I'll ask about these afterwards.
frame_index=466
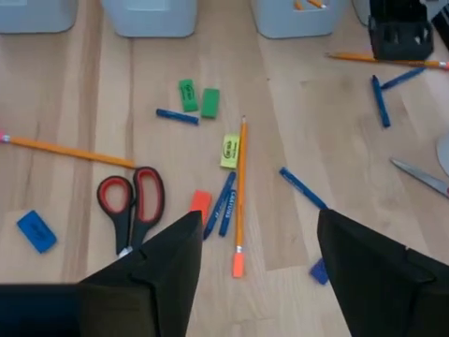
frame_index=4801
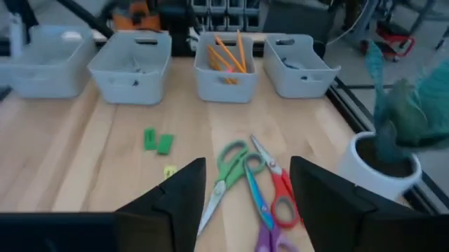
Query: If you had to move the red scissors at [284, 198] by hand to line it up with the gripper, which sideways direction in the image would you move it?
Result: Left
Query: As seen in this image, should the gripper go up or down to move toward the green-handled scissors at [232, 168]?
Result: Down
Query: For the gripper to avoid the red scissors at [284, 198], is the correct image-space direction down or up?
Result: Up
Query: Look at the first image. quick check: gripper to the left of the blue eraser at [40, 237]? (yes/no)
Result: No
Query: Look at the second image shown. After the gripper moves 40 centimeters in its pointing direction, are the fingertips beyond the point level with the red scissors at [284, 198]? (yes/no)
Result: Yes
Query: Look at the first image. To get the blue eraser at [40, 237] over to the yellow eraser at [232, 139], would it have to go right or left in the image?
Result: Right
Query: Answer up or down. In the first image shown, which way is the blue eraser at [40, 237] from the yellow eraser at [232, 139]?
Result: Down
